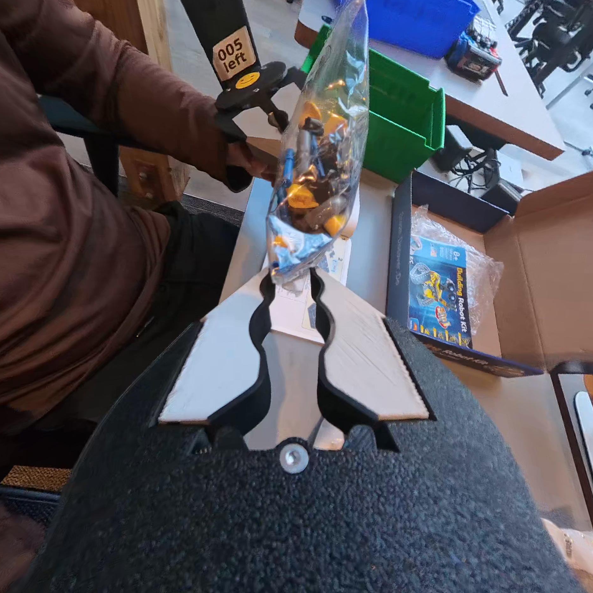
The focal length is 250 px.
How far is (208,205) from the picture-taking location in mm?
1183

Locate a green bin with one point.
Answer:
(403, 123)

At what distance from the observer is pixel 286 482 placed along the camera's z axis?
0.049 metres

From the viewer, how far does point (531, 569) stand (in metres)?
0.040

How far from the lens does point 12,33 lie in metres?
0.253

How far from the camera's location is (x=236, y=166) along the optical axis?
1.164 feet

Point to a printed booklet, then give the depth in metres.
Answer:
(439, 287), 0.433 metres

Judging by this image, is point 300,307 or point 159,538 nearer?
point 159,538

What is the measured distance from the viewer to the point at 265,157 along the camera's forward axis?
0.200m

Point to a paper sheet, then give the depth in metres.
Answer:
[298, 307], 0.365 metres

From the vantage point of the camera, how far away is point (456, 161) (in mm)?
583

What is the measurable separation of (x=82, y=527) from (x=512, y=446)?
20.50 inches

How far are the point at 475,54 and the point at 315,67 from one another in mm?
850

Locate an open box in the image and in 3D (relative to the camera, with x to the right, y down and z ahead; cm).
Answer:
(399, 254), at (16.9, -6.9, 41.9)

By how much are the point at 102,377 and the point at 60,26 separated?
1.312 ft

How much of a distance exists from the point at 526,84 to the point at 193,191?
1277 millimetres

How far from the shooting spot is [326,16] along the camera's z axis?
56.6 centimetres

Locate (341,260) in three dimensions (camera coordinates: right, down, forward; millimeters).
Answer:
(72, -59, 416)

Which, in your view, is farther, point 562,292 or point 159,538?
point 562,292

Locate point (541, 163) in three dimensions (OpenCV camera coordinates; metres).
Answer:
(2.206, -1.203, 2.300)
